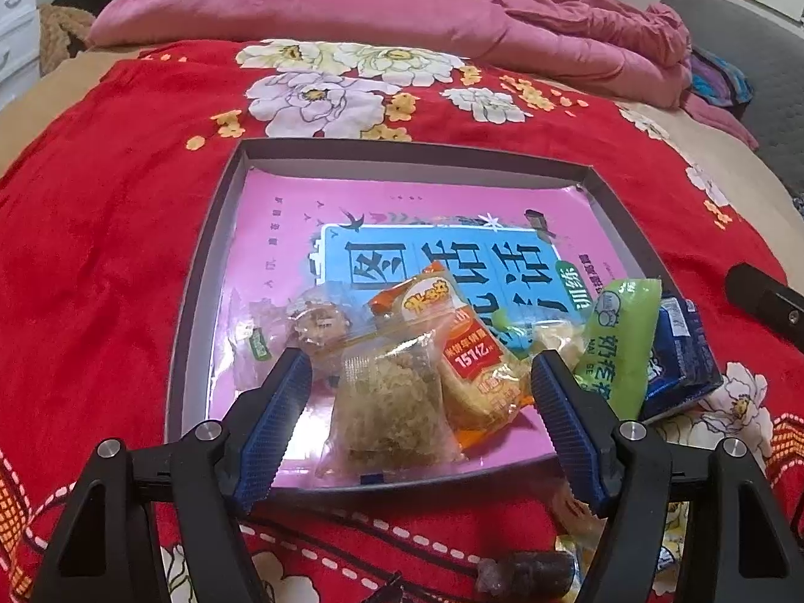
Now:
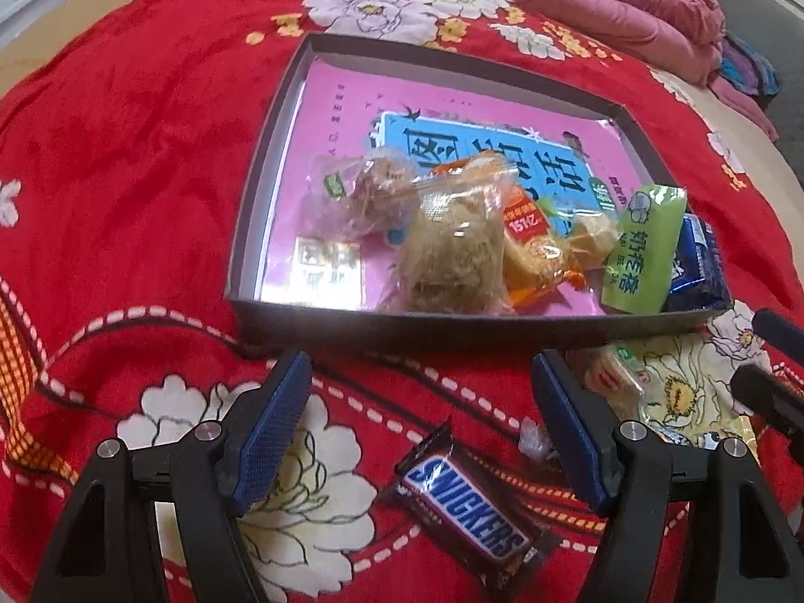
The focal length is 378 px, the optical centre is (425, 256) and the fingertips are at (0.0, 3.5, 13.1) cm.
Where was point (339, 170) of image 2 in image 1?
[264, 326]
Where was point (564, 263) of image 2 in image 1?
[520, 393]
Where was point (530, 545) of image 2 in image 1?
out of view
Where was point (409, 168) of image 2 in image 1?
[339, 314]
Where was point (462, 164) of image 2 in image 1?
[402, 290]
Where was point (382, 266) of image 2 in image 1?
[325, 413]
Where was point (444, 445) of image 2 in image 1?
[395, 596]
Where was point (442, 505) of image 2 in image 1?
out of view
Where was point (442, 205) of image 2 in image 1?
[366, 368]
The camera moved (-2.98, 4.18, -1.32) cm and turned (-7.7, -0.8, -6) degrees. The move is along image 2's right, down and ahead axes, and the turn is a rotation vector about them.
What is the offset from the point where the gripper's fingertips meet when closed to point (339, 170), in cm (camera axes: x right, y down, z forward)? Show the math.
Same point in image 1: (264, 326)
Lens distortion: too large to triangulate
Estimated depth ≈ 16.6 cm
Right of the camera ≈ -3.9 cm
Down from the camera ≈ -3.9 cm
Offset = (right, down, depth) − fingertips = (-3.9, -3.9, 16.6) − (0.0, 3.5, 13.1) = (-3.9, -7.4, 3.5) cm
Between the fingers? no
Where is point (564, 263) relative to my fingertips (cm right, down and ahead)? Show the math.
Same point in image 1: (520, 393)
Lens distortion: too large to triangulate
Estimated depth ≈ 18.3 cm
Right of the camera ≈ 7.0 cm
Down from the camera ≈ 0.4 cm
Offset = (right, down, depth) − fingertips = (7.0, 0.4, 18.3) − (0.0, 3.5, 13.1) = (7.0, -3.1, 5.2) cm
Between the fingers? no
